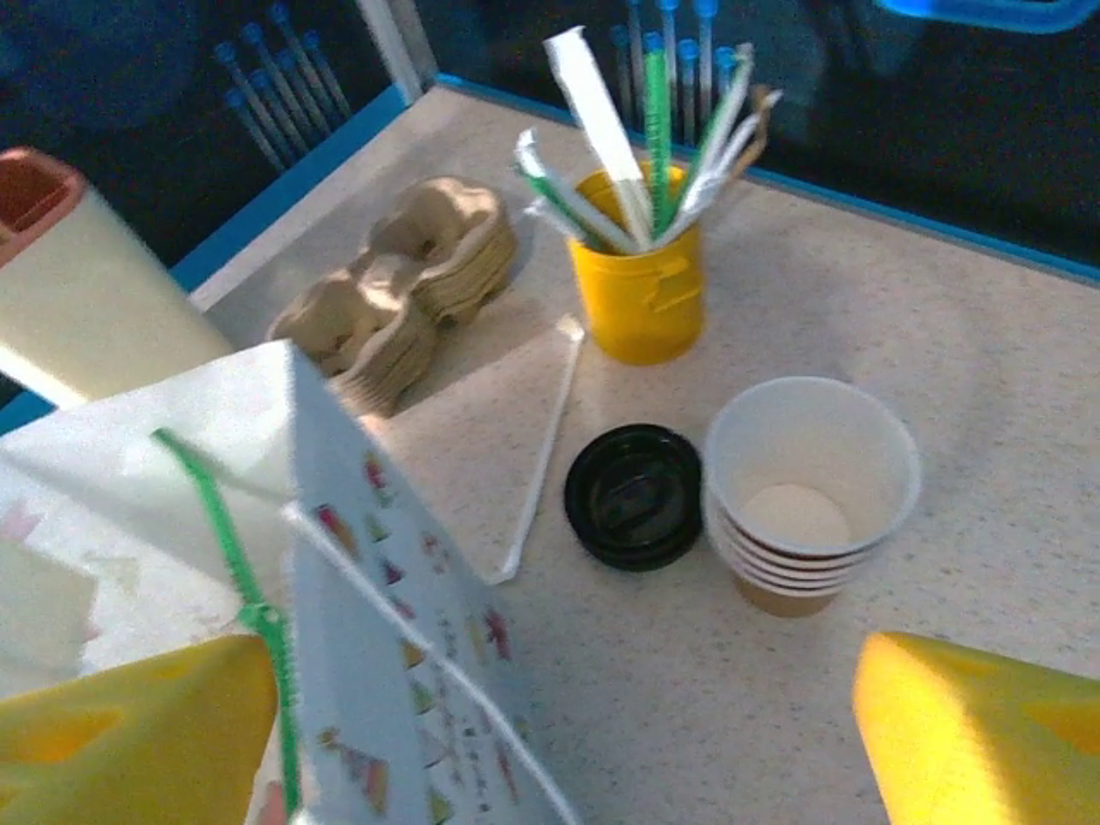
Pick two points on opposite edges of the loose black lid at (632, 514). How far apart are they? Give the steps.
Real size ≈ 9.3 cm
Edges: (629, 425), (634, 571)
Size in pixels = √((634 - 629)² + (571 - 425)²) = 146 px
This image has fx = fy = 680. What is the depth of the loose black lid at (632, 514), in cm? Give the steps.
Depth = focal length × real size / size in pixels = 680 × 9.3 / 146 = 43.3 cm
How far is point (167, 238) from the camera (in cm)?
72.1
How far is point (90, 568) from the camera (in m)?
0.250
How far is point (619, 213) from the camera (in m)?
0.493
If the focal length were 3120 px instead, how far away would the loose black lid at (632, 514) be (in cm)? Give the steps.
Depth = focal length × real size / size in pixels = 3120 × 9.3 / 146 = 198.7 cm
